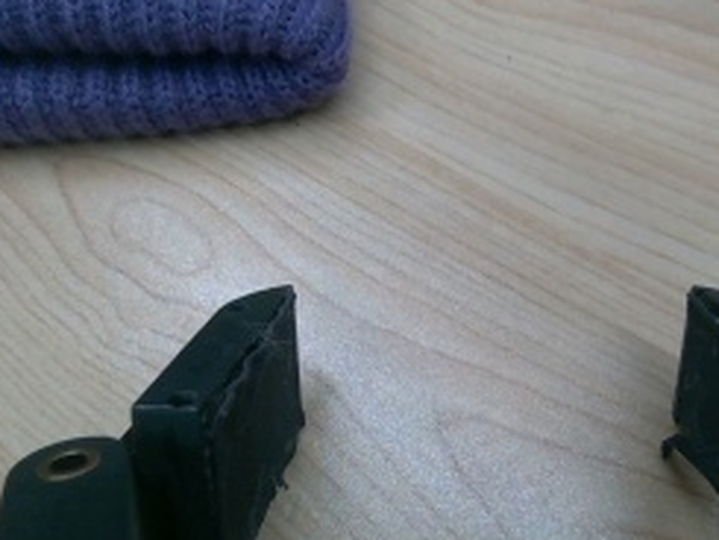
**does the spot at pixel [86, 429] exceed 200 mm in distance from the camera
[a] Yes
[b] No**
b

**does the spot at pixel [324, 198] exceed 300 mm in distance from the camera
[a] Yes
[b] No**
b

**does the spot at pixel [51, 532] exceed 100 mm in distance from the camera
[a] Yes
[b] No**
b

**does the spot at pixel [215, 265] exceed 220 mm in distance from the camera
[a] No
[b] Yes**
a

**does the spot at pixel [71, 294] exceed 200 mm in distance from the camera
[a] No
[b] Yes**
a

